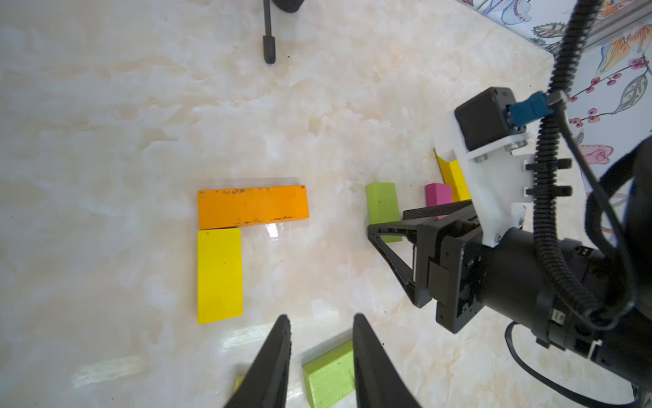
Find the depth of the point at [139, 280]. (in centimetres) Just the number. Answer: 15.8
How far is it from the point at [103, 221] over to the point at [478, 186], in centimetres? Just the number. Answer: 24.9
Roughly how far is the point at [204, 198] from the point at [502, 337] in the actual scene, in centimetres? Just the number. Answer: 39.8
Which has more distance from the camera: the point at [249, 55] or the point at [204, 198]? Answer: point at [249, 55]
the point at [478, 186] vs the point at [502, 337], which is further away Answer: point at [502, 337]
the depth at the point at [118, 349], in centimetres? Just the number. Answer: 14.8
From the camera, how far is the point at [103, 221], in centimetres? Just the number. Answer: 15.5
